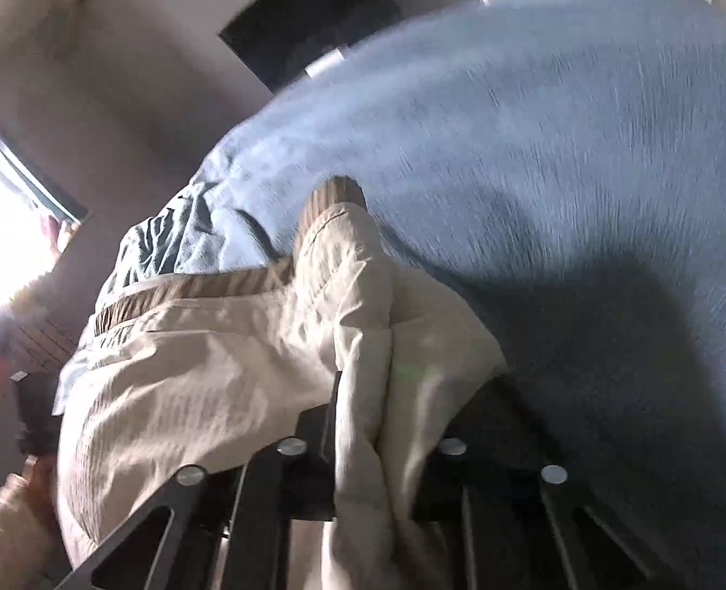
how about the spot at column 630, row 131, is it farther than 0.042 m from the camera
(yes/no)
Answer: yes
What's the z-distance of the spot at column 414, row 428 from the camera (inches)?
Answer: 3.2 in
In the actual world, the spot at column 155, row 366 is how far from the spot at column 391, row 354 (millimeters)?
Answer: 141 mm
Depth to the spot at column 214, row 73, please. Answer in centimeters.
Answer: 135.7 cm
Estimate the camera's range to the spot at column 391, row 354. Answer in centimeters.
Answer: 10.2 cm
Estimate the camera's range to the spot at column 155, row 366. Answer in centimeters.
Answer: 16.0 cm
